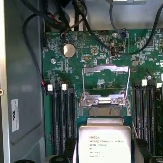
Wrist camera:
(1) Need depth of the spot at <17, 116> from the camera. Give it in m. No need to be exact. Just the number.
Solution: 0.19
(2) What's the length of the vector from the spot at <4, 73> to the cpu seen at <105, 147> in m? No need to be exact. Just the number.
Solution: 0.09
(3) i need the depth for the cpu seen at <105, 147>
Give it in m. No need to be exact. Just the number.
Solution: 0.14
